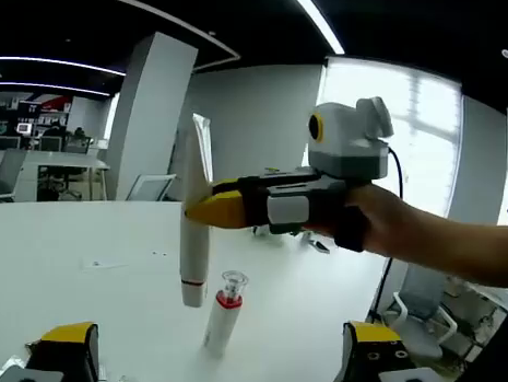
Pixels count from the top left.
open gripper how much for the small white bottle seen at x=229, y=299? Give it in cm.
4.6 centimeters.
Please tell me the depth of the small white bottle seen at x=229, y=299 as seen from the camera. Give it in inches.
14.0 inches.
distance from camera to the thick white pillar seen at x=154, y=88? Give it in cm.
252.1 centimeters.
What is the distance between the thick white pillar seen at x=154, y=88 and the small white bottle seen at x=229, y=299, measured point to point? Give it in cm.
296.5 centimeters.
